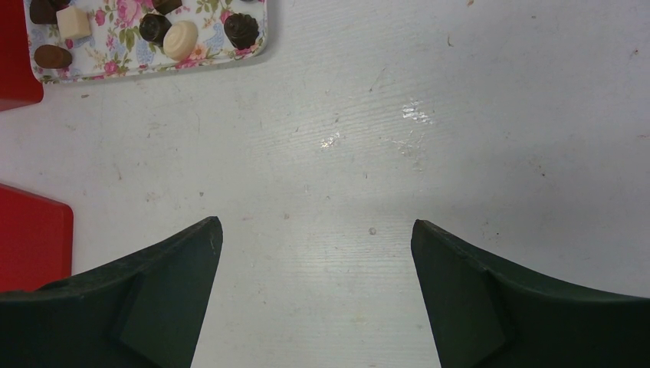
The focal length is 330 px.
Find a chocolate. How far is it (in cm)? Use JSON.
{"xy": [53, 57], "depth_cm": 35.0}
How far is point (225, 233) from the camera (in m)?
0.325
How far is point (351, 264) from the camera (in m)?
0.285
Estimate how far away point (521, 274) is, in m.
0.084
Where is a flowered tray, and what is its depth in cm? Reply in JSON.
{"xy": [111, 54], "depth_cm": 34.4}
